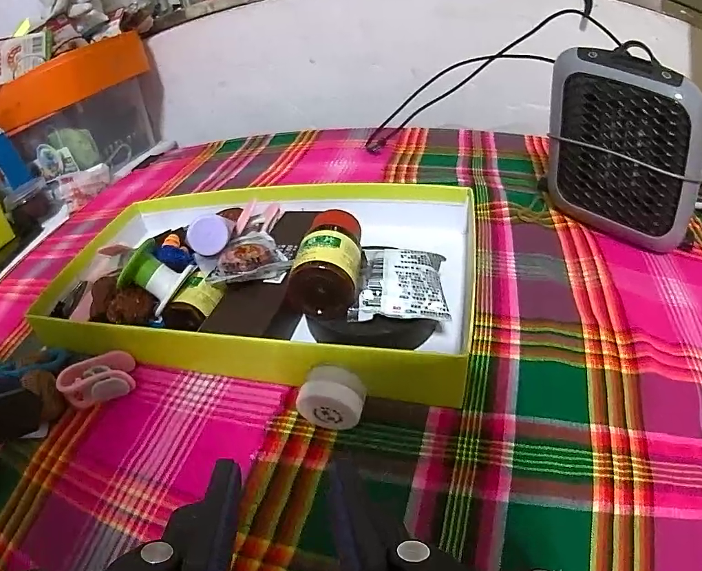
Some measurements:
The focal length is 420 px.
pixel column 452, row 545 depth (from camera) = 129 millimetres
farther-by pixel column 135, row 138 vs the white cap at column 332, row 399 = 456 millimetres
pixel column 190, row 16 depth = 557 millimetres
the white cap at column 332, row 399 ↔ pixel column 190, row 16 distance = 675 millimetres
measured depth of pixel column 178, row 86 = 635 millimetres
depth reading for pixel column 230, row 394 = 199 millimetres
